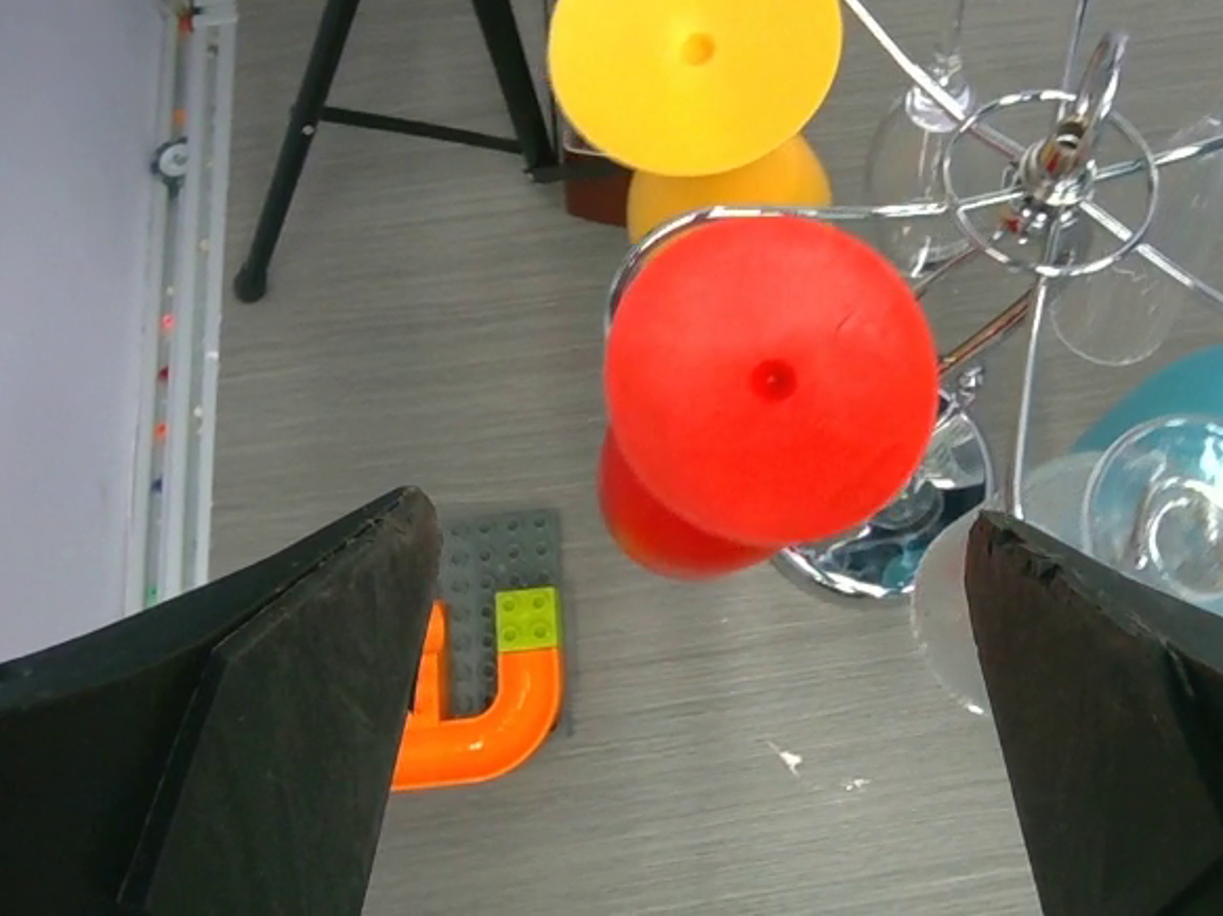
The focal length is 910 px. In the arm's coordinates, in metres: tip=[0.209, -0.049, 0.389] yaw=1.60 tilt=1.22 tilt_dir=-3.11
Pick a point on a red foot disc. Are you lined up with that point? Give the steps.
Red foot disc: at (770, 349)
Spot straight below the gripper: (710, 682)
Offset right in the image: about 0.014 m
Offset up in the image: about 0.050 m
Image right, in the arm's axes = (cos(yaw), sin(yaw)) = (cos(1.60), sin(1.60)) = (-0.029, 1.000)
Image up, in the arm's axes = (-sin(yaw), cos(yaw)) = (-1.000, -0.029)
Move = offset right * image right + offset up * image up = 0.014 * (-0.029, 1.000) + 0.050 * (-1.000, -0.029) = (-0.050, 0.013) m
Target = tip + move = (0.209, -0.049) + (-0.050, 0.013) = (0.159, -0.036) m
Length of the move = sqrt((-0.050)^2 + 0.013^2) = 0.052 m
Lined up (within 0.02 m)? 0.052 >= 0.02, so no
